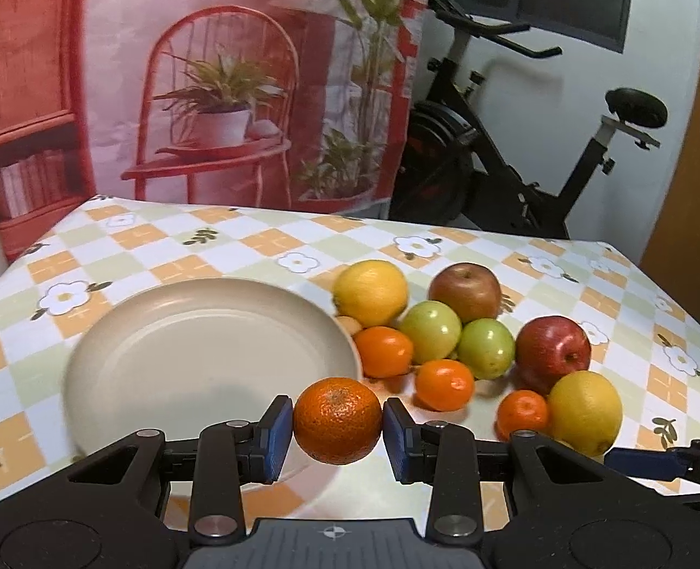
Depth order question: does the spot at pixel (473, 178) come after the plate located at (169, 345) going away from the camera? Yes.
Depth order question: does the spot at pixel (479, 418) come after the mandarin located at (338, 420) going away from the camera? Yes.
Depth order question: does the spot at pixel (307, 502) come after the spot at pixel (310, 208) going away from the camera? No.
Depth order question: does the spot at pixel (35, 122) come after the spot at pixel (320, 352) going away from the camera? Yes.
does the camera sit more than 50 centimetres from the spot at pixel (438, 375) No.
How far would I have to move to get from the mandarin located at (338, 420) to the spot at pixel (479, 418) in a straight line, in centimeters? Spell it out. Sixteen centimetres.
